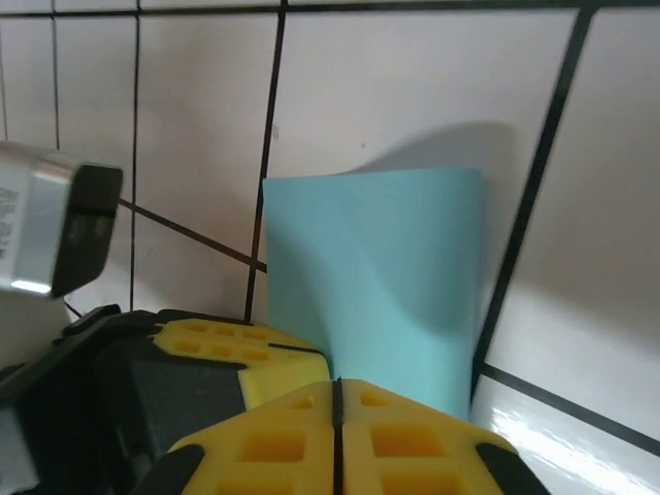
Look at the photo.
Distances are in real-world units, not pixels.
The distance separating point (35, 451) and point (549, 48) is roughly 0.166 metres.
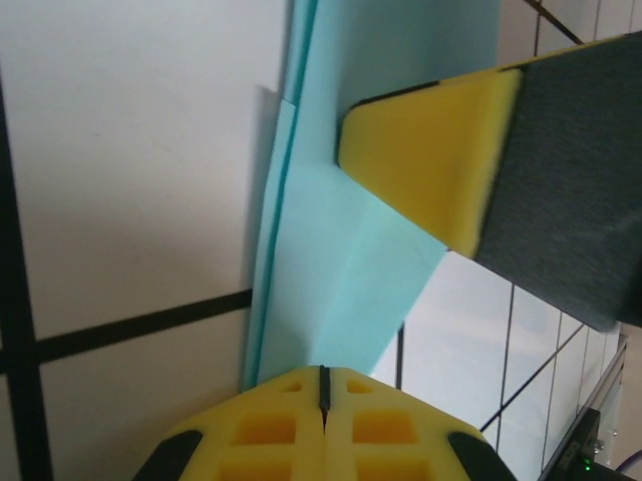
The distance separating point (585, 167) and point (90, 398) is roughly 0.094 metres.
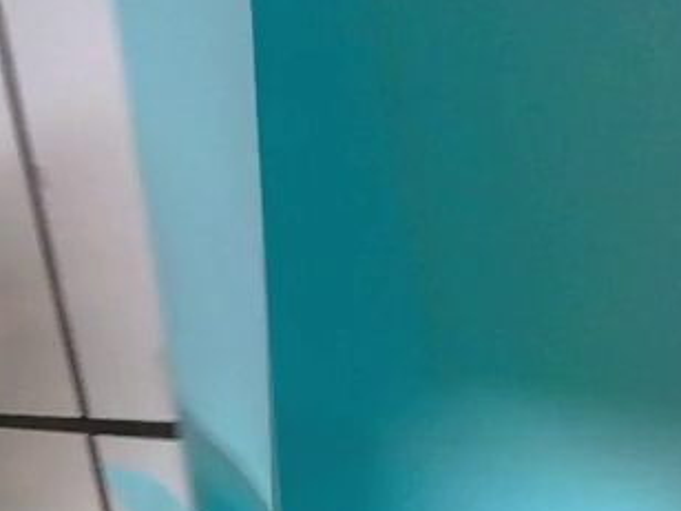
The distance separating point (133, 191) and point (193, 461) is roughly 0.054 metres.
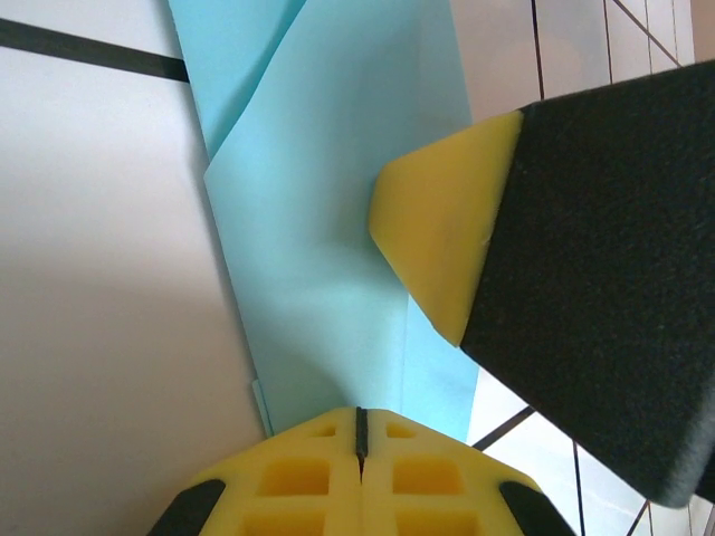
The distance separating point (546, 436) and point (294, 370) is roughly 0.127 metres.
